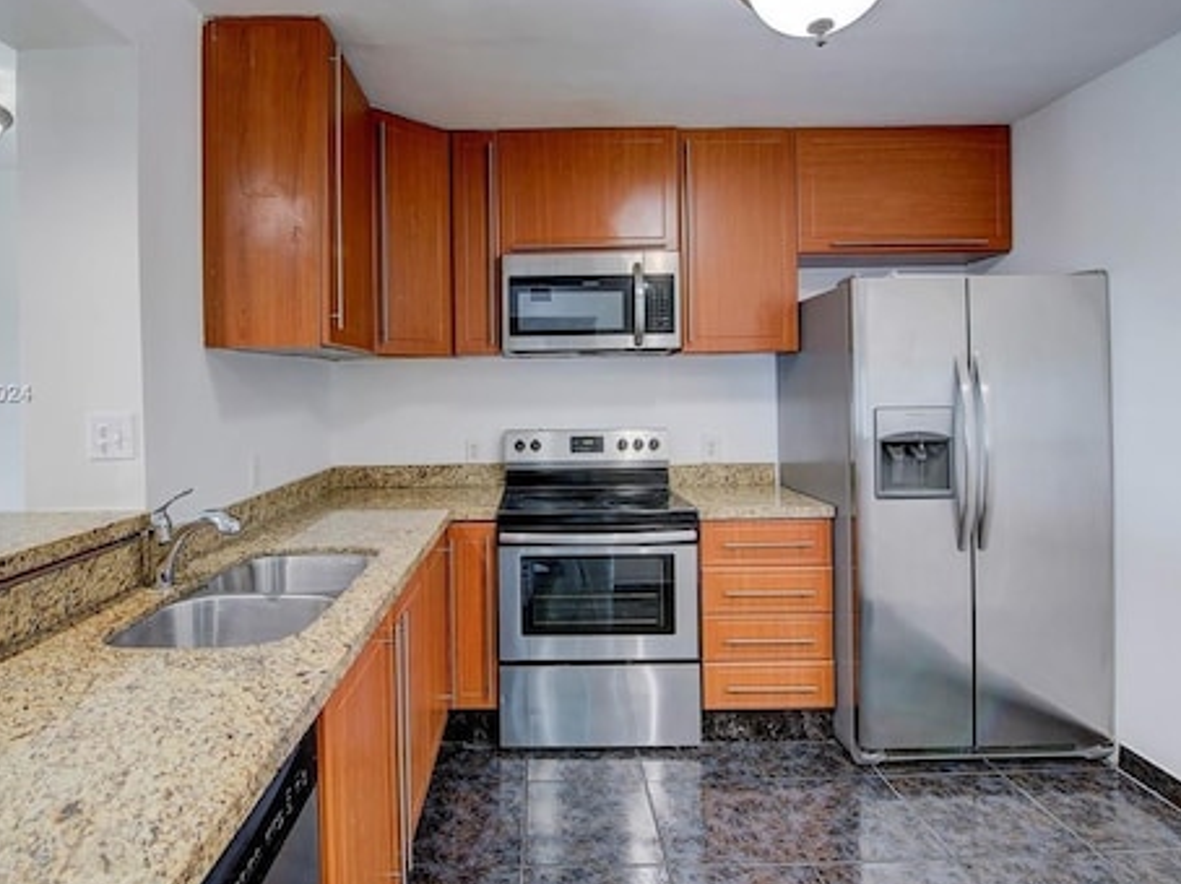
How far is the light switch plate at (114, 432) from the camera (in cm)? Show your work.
Opposite edges: (85, 434), (137, 434)
Physical span ≈ 12.6 cm
Span in pixels = 137 − 85 = 52 px
Focal length ≈ 650 px
Distance = focal length × physical span / span in pixels = 650 × 12.6 / 52 = 157.5 cm
